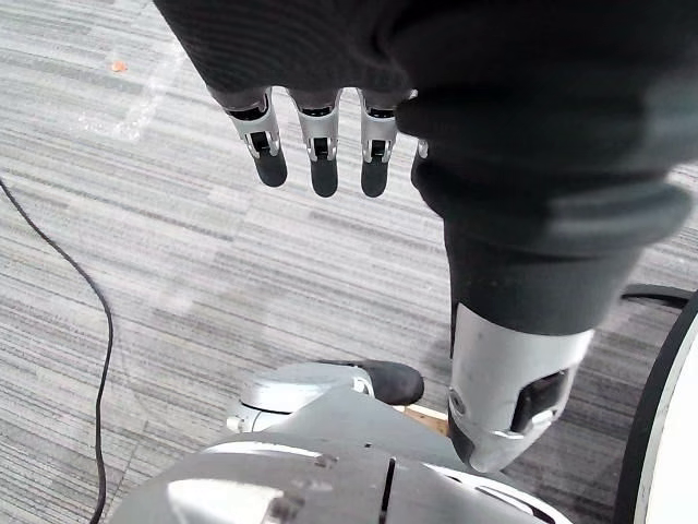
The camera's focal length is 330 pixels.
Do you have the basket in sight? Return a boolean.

false

What's the range from the camera to the spot at pixel x=485, y=381? Roughly is fine.

77 millimetres

